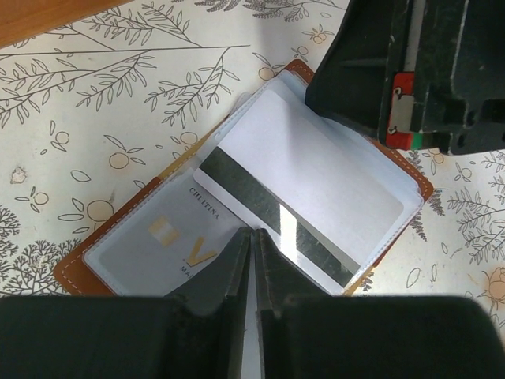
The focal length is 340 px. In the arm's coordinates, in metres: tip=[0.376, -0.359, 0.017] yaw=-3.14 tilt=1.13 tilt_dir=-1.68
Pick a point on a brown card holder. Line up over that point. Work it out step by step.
Brown card holder: at (78, 279)
Going straight down, the gripper lands at: (250, 237)
Error right in the image ≈ -0.071 m
Error up in the image ≈ -0.019 m
Image right, in the arm's axes = (cos(yaw), sin(yaw)) = (cos(-3.14), sin(-3.14)) = (-1.000, -0.002)
Image up, in the arm's axes = (-sin(yaw), cos(yaw)) = (0.002, -1.000)
Move = error right · image right + error up · image up = -0.071 · (-1.000, -0.002) + (-0.019) · (0.002, -1.000) = (0.071, 0.019) m
Target = tip + move = (0.376, -0.359) + (0.071, 0.019) = (0.447, -0.340) m
Length of the move = √(0.071² + 0.019²) = 0.073 m
Lined up to begin with (within 0.02 m)? 0.073 ≥ 0.02, so no
